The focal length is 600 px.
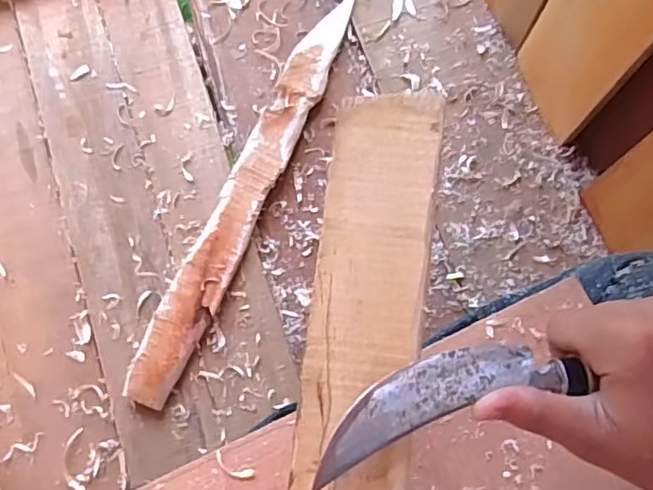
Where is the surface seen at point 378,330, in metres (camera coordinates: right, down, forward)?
(0.022, 0.035, 0.249)

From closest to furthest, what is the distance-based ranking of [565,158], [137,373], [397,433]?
[397,433], [137,373], [565,158]

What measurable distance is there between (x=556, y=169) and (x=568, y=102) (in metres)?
0.076

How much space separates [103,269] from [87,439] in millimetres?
162

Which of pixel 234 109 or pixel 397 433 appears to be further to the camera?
pixel 234 109

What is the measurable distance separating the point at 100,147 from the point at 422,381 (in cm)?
51.5

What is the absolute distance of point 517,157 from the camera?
2.063 feet

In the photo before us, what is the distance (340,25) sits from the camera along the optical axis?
2.207 ft

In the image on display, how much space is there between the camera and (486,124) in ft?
2.099

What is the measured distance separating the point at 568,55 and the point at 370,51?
0.218 meters

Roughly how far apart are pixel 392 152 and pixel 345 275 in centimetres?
5.8

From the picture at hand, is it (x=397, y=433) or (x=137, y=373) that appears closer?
(x=397, y=433)

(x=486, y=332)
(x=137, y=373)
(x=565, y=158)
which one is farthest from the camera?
(x=565, y=158)

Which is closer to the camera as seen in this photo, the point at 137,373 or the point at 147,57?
the point at 137,373

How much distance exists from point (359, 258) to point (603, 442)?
124 millimetres

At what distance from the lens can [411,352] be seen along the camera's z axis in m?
0.248

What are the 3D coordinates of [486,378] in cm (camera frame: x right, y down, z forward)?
(6.8, 5.6, 25.2)

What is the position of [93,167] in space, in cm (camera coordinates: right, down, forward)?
(-24.7, -8.2, 64.0)

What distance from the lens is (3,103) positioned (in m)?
0.661

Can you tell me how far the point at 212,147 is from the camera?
0.642 metres

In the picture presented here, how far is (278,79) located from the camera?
656mm

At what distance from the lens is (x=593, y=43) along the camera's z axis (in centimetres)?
51.2

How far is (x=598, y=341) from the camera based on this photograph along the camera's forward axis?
0.814 ft
